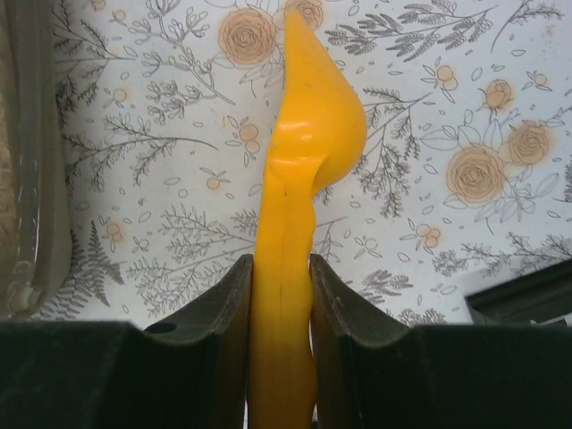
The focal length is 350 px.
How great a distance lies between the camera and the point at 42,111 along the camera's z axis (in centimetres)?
18.3

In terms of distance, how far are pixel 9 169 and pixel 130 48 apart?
123 millimetres

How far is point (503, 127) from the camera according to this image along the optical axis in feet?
0.775

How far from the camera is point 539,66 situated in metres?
0.234

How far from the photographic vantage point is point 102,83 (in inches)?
9.56

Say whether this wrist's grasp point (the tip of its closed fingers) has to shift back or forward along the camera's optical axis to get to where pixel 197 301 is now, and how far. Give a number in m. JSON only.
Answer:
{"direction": "back", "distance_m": 0.054}

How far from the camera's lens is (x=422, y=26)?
0.235 meters

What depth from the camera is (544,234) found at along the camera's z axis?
23.8 cm

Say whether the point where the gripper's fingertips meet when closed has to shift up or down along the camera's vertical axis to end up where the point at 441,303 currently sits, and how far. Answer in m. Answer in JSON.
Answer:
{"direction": "down", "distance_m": 0.040}

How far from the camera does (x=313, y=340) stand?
0.367ft

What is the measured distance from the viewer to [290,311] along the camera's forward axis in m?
0.117

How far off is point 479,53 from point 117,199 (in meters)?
0.268

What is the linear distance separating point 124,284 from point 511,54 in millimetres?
310

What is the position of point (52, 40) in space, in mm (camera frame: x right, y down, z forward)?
(-131, -99, 194)

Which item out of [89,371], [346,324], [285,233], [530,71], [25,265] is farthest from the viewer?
[530,71]

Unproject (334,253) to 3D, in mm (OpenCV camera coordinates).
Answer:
(33, 24, 242)

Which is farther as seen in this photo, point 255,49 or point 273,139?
point 255,49

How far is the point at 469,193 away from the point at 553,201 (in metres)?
0.058

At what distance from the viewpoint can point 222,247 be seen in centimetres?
24.5

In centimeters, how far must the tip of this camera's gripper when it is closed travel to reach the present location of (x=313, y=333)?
4.2

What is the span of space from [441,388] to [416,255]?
0.223 metres

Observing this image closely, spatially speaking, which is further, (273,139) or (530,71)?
(530,71)

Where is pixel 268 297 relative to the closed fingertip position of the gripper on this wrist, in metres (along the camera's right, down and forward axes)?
(-0.005, 0.008, -0.030)

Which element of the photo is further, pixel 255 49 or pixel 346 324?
pixel 255 49

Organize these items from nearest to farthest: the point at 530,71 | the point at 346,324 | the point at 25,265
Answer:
the point at 346,324, the point at 25,265, the point at 530,71

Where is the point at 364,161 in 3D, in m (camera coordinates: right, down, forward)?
(0.053, -0.039, 0.240)

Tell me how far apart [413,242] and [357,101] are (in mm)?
124
